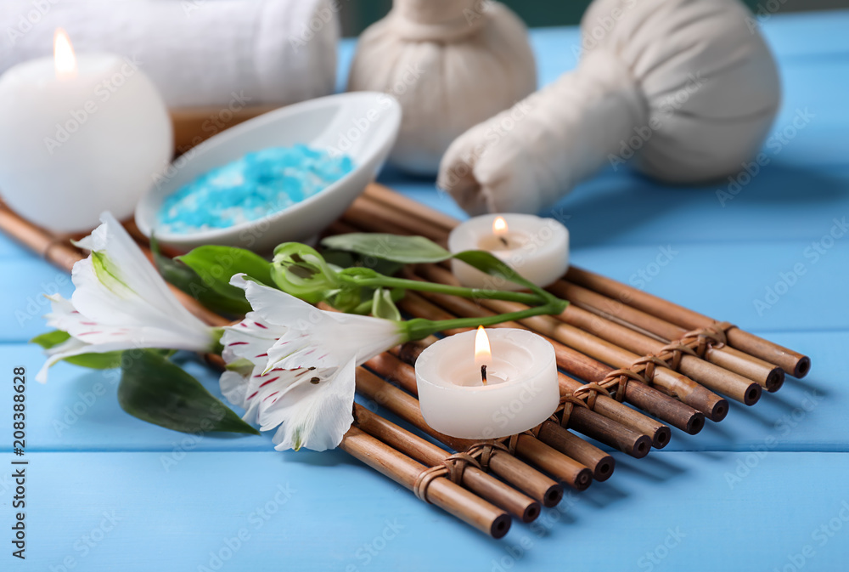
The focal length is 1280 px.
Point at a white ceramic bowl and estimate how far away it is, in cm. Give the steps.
Position in the image: (286, 127)
Edge pixels: (141, 229), (398, 117)
Size in the image = √((398 − 141)² + (229 − 117)²) = 280 px
Real size ≈ 10.7 cm
Depth = focal length × real size / size in the image = 1280 × 10.7 / 280 = 48.9 cm
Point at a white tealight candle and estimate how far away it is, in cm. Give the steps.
Position in the image: (494, 396)
Edge pixels: (419, 391), (555, 376)
Size in the image = √((555 − 419)² + (391 − 376)²) = 137 px
Real size ≈ 3.6 cm
Depth = focal length × real size / size in the image = 1280 × 3.6 / 137 = 33.6 cm
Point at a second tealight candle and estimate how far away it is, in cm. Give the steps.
Position in the image: (512, 248)
Edge pixels: (448, 248), (568, 249)
Size in the image = √((568 − 448)² + (249 − 248)²) = 120 px
Real size ≈ 4.0 cm
Depth = focal length × real size / size in the image = 1280 × 4.0 / 120 = 42.7 cm
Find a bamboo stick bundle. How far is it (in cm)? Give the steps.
Position in the image: (617, 290)
Edge pixels: (366, 195), (807, 368)
Size in the image = √((807 − 366)² + (368 − 195)²) = 474 px
Real size ≈ 15.1 cm
Depth = focal length × real size / size in the image = 1280 × 15.1 / 474 = 40.8 cm
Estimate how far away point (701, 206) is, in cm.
49.6
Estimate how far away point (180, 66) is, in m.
0.534
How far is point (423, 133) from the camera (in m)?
0.523
